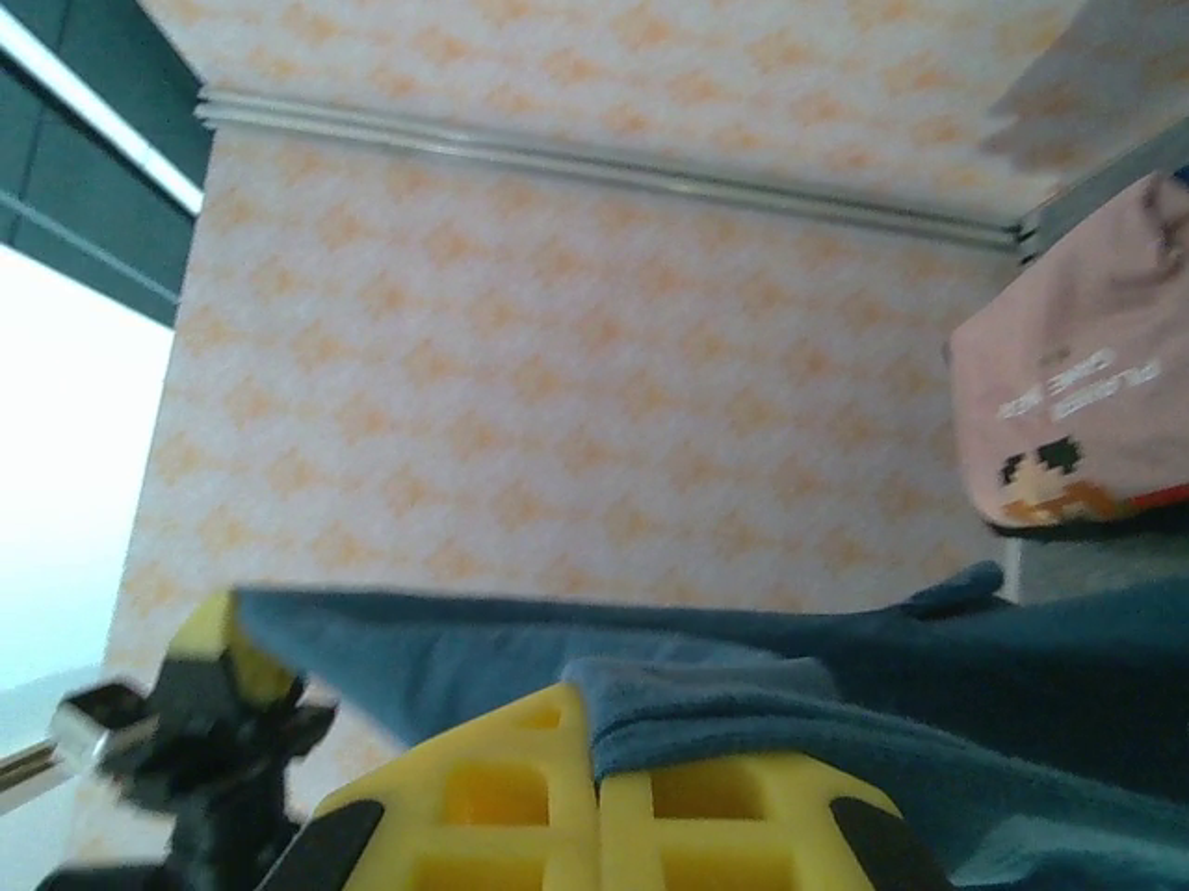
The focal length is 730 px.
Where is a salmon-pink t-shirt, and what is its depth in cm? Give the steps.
Position in the image: (1069, 400)
Opposite edges: (1068, 234), (1068, 520)
Apparent size = 520 - 234 = 286 px
True size ~ 20.7 cm
Distance from the camera = focal length * true size / apparent size = 730 * 20.7 / 286 = 52.8 cm
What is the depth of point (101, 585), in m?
2.401
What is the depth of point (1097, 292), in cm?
49.1
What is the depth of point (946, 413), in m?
0.849
